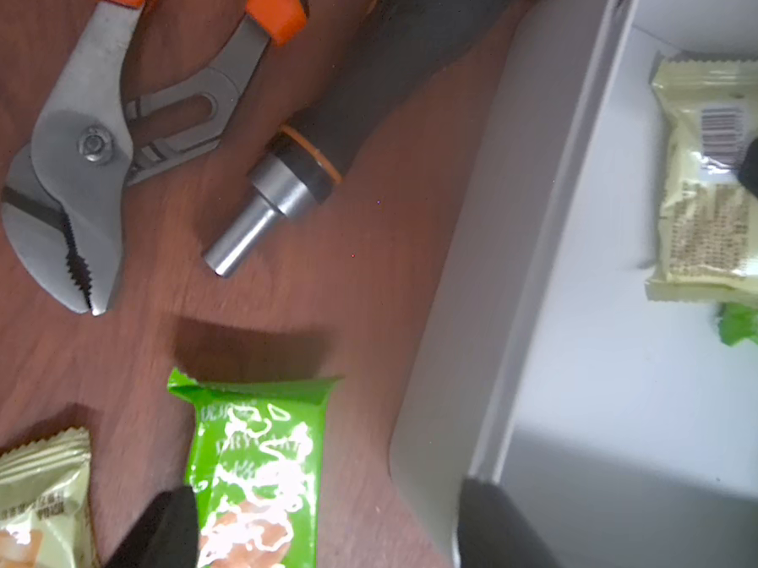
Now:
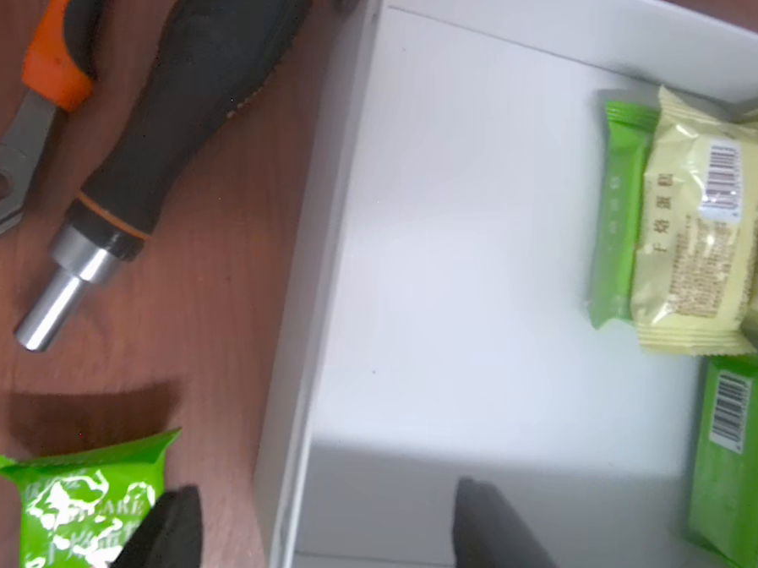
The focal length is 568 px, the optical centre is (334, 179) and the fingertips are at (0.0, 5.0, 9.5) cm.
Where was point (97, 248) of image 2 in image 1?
[299, 183]
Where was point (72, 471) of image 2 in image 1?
[244, 400]
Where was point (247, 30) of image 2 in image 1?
out of view
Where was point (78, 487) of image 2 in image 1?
[247, 416]
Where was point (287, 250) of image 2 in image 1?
[451, 220]
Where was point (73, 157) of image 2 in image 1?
[265, 93]
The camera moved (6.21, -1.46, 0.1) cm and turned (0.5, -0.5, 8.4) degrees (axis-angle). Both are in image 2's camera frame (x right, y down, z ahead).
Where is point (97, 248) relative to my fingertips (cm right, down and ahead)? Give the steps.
In image 1: (299, 183)
Lens distortion: small
Corrected for the turn = (299, 183) rotated by (-0.5, 0.5, -8.4) degrees = (305, 193)
Disparity in x = 305 - 97 = 208 px
Pixels from centre = 305 - 334 = -29 px
Depth = (focal length × move right - pixels from centre × move ahead) / disparity = (568 × 6.21 - (-29) × 0.1) / 208 = (3527.28 - (-2.9)) / 208 = 3530.18 / 208 = 17.0 cm
Right of the camera ≈ -7.1 cm
Down from the camera ≈ 1.9 cm
Offset = (right, down, depth) - fingertips = (-7.1, 1.9, 17.0) - (0.0, 5.0, 9.5) = (-7.1, -3.1, 7.5) cm
Between the fingers? no
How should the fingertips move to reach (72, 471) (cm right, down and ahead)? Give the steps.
In image 1: (244, 400)
Lens distortion: small
Corrected for the turn = (244, 400) rotated by (-0.5, 0.5, -8.4) degrees = (282, 416)
Disparity in x = 282 - 72 = 210 px
Pixels from centre = 282 - 334 = -52 px
Depth = (focal length × move right - pixels from centre × move ahead) / disparity = (568 × 6.21 - (-52) × 0.1) / 210 = (3527.28 - (-5.2)) / 210 = 3532.48 / 210 = 16.8 cm
Right of the camera ≈ -7.8 cm
Down from the camera ≈ 8.1 cm
Offset = (right, down, depth) - fingertips = (-7.8, 8.1, 16.8) - (0.0, 5.0, 9.5) = (-7.8, 3.1, 7.3) cm
Between the fingers? no
